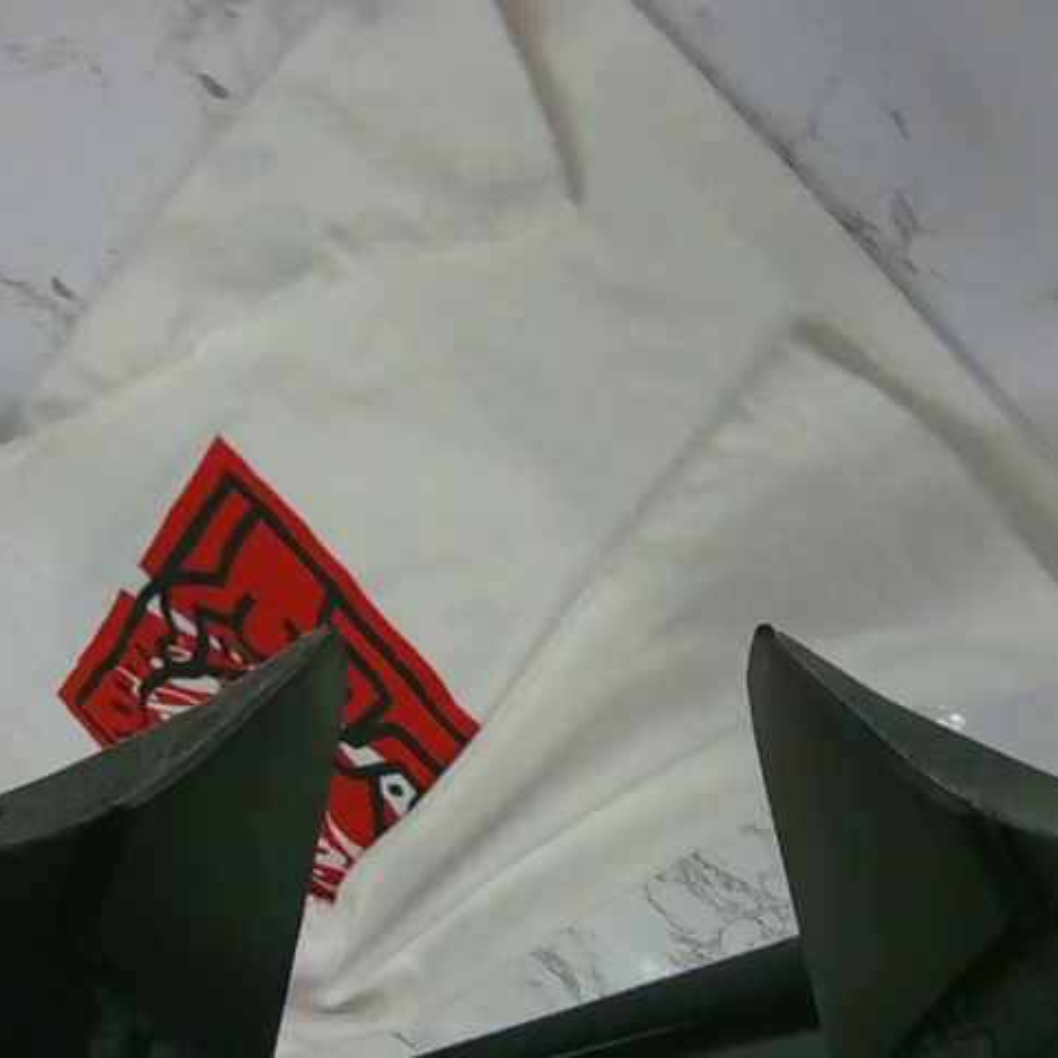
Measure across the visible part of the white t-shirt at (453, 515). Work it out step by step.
Physical size ≈ 30.3 cm
Edge pixels: (204, 161), (688, 849)
Size in the image = √((688 - 204)² + (849 - 161)²) = 841 px
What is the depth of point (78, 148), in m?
0.327
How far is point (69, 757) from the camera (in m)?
0.521
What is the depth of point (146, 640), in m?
0.431
